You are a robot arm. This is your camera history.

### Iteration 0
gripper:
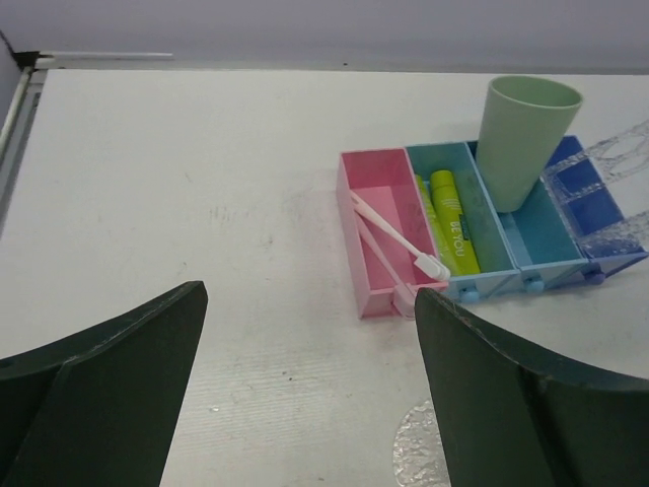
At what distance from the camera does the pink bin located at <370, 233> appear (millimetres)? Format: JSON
{"estimate_mm": 419}
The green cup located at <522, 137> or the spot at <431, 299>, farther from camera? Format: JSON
{"estimate": "green cup located at <522, 137>"}
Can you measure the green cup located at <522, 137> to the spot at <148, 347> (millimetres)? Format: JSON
{"estimate_mm": 386}
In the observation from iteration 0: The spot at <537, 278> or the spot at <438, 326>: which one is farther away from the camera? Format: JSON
{"estimate": "spot at <537, 278>"}

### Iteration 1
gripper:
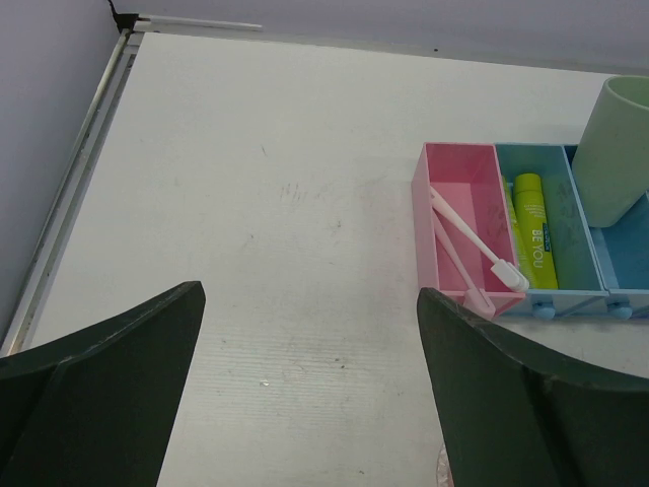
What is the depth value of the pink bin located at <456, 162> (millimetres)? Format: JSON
{"estimate_mm": 433}

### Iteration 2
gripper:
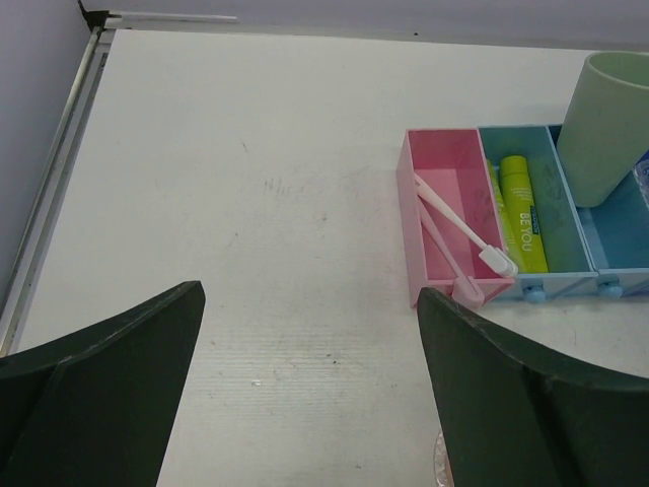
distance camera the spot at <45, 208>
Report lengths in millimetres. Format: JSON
{"estimate_mm": 443}
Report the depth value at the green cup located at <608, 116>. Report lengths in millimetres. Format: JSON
{"estimate_mm": 331}
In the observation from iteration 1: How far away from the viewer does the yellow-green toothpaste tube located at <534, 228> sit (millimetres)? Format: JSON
{"estimate_mm": 418}
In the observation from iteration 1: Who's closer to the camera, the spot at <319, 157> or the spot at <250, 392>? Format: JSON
{"estimate": "spot at <250, 392>"}

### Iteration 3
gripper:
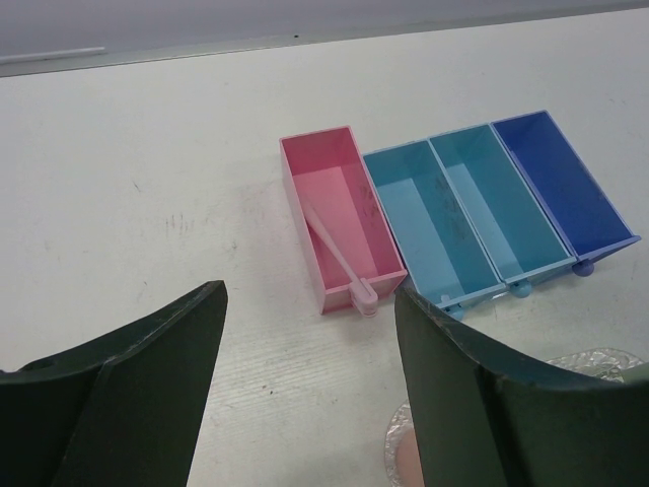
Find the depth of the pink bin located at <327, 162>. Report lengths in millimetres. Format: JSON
{"estimate_mm": 443}
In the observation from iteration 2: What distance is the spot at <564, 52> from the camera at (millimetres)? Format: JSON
{"estimate_mm": 556}
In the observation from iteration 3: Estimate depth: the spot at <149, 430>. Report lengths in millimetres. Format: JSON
{"estimate_mm": 87}

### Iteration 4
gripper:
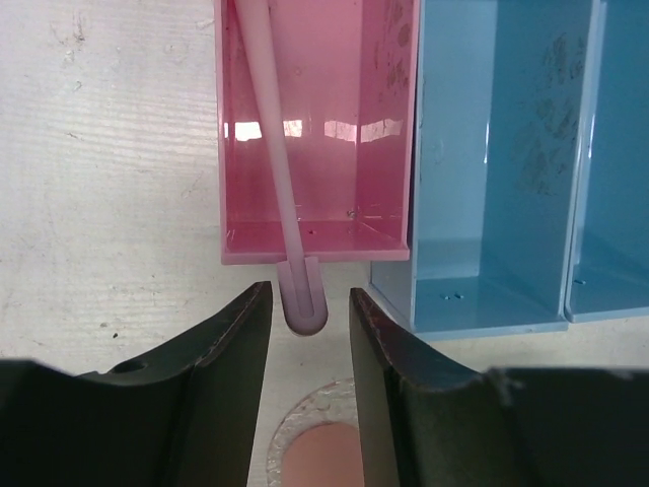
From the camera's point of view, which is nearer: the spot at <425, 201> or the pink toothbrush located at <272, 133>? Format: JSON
{"estimate": "pink toothbrush located at <272, 133>"}
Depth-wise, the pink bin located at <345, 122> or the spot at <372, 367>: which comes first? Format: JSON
{"estimate": "spot at <372, 367>"}
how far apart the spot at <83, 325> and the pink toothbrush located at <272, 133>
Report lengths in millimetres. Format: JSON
{"estimate_mm": 151}
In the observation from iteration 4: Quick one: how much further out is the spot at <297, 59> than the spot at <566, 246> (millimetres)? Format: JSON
{"estimate_mm": 27}
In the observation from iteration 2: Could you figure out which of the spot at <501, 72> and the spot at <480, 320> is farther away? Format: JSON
{"estimate": "spot at <501, 72>"}
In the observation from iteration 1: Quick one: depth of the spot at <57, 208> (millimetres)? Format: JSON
{"estimate_mm": 455}
